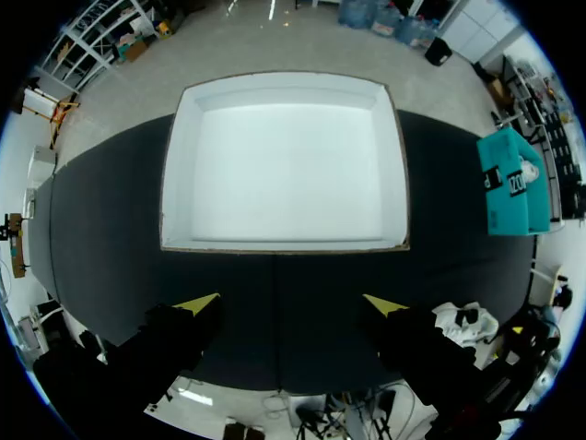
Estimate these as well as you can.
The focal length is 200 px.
- Estimate depth: the surface at (201, 136). Use metres.
- 0.356 m
- Is it the surface at (251, 250) or the surface at (356, 354) that's farther from the camera?
- the surface at (356, 354)
- Is the surface at (360, 64) farther from the camera than the surface at (193, 243), or is it the other way around?
- the surface at (360, 64)
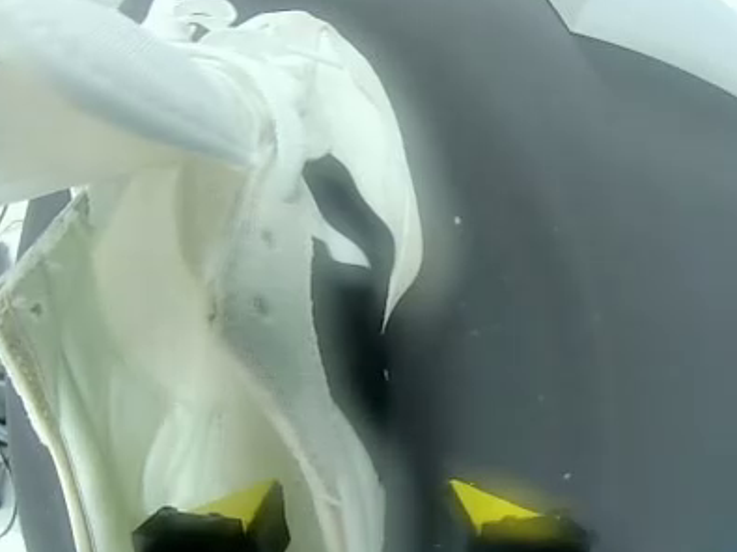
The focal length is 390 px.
- Estimate depth: the surface at (579, 414). Use metres.
- 0.151 m
- Is it the surface at (504, 86) or the surface at (514, 340) that's farther from the camera?
- the surface at (504, 86)
- Is the surface at (553, 472) farther from the camera than the surface at (575, 237), or is it the other way around?
- the surface at (575, 237)
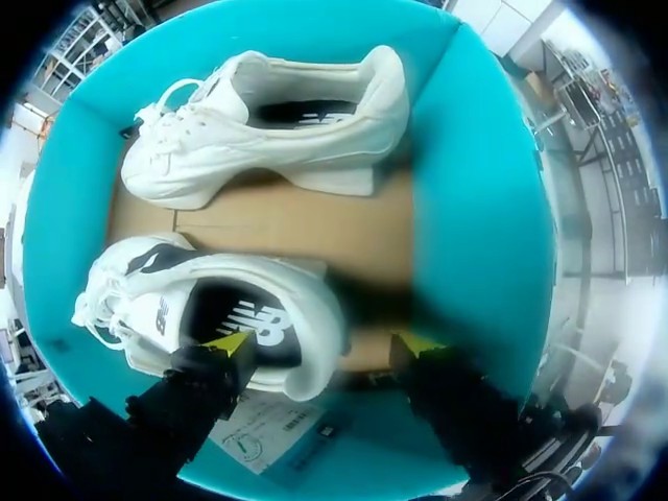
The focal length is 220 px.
- Estimate depth: the surface at (453, 144). Use metres.
- 0.123 m
- Is it the surface at (182, 336) or the surface at (171, 225) that's farther from the camera?
- the surface at (171, 225)
- Is the surface at (488, 331) farther from the camera than the surface at (455, 153), or is it the other way around?
- the surface at (455, 153)
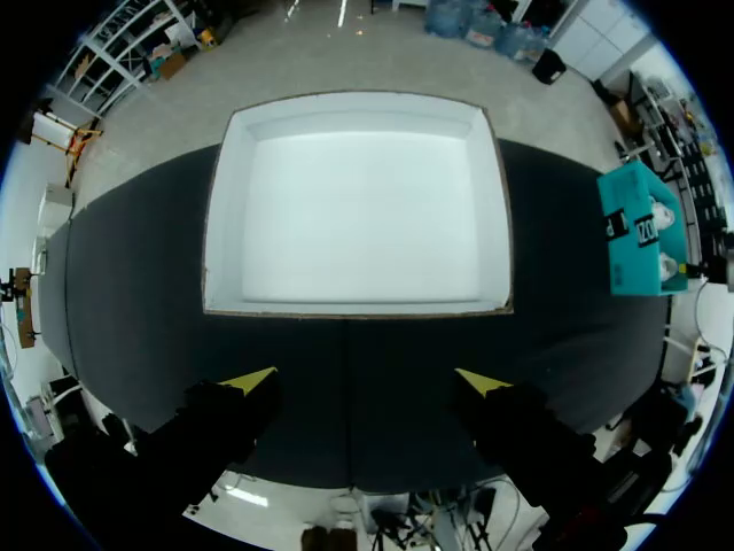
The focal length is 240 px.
- Estimate depth: the surface at (404, 234). Use metres.
- 0.351 m
- Is it the surface at (349, 80) or the surface at (487, 294) that's farther from the camera?
- the surface at (349, 80)
